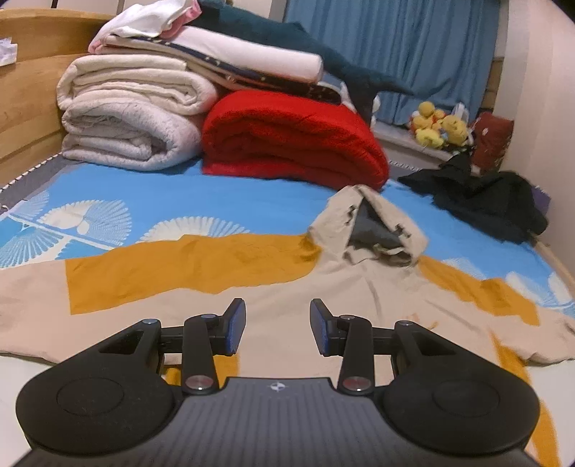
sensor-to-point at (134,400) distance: 48 mm.
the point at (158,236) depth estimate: 476 mm.
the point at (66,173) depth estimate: 629 mm.
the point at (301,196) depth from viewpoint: 712 mm.
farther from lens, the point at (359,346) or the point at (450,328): The point at (450,328).
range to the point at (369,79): 744 mm.
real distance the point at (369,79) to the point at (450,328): 783 mm.
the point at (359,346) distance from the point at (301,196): 651 mm.
